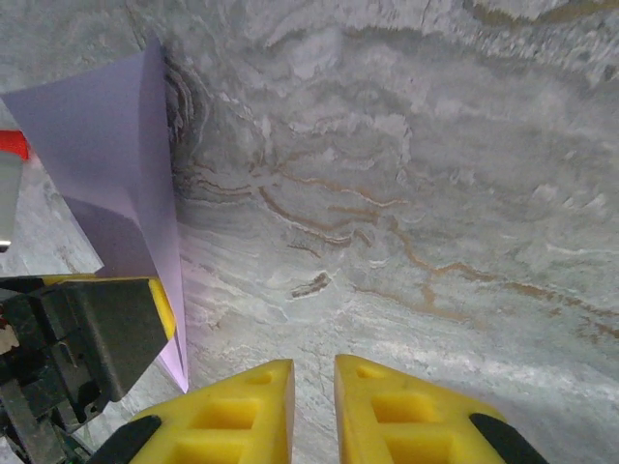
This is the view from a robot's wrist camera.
**Question:** Depth of the surface at (339,106) from the viewer?
(1) 2.5 inches (2) 11.8 inches (3) 5.4 inches (4) 1.1 inches
**Answer:** (3)

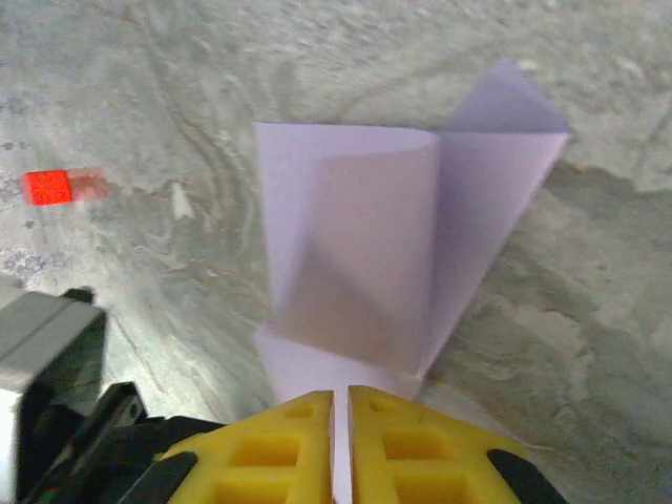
**Question:** Depth of the surface at (401,146) from the viewer?
(1) 10.5 inches (2) 3.6 inches (3) 6.2 inches
**Answer:** (2)

